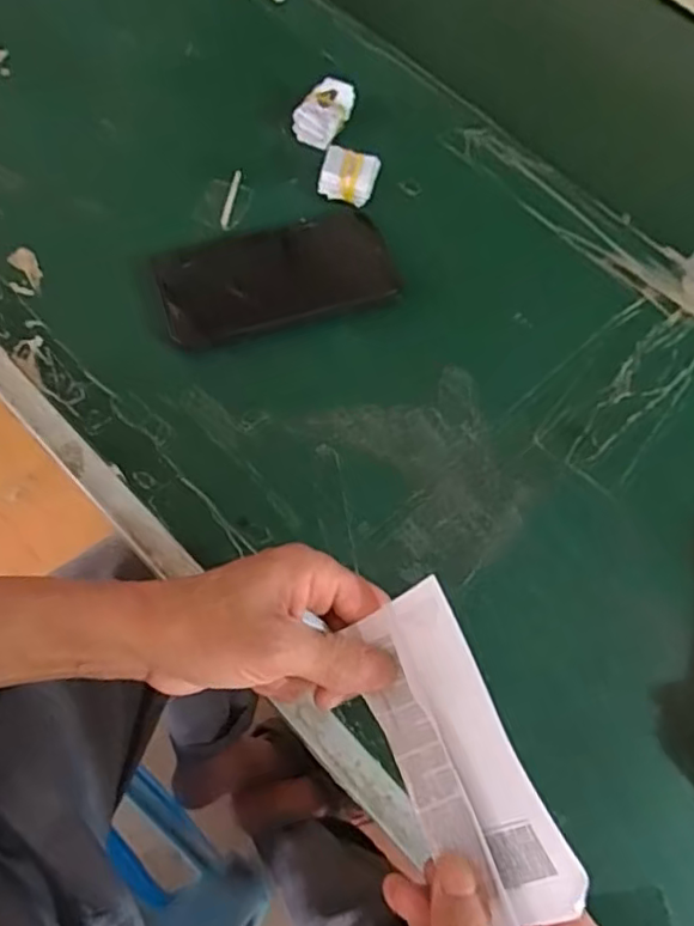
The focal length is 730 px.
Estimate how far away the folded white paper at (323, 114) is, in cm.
54.1
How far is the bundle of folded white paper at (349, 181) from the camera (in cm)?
52.1
